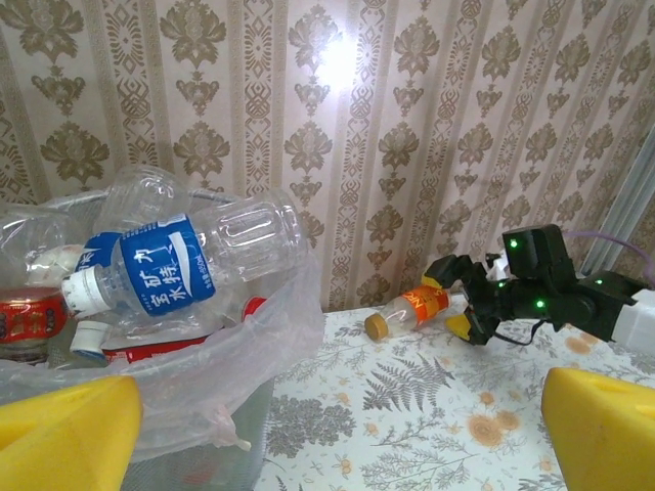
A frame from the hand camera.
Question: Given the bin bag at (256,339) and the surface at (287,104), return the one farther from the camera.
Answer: the surface at (287,104)

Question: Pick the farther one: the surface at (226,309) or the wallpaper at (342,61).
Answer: the wallpaper at (342,61)

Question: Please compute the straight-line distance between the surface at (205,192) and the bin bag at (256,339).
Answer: 8.9 inches

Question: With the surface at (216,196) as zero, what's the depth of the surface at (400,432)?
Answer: 3.5 inches

